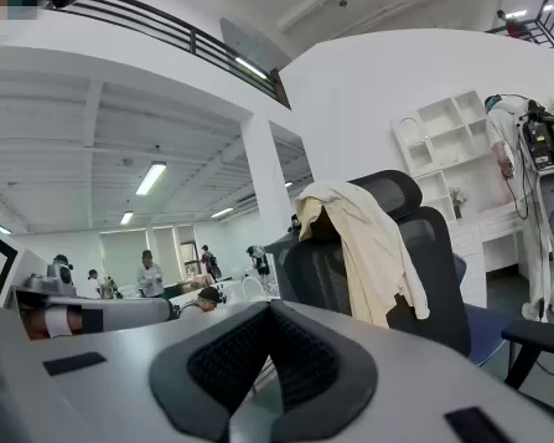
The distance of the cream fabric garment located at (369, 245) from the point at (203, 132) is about 2.4 meters.
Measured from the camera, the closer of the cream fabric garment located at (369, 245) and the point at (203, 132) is the cream fabric garment located at (369, 245).
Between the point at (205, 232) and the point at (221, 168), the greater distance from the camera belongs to the point at (205, 232).
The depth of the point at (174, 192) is 3.8 meters.
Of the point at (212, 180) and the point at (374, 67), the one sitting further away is the point at (212, 180).
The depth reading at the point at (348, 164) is 2.1 meters.
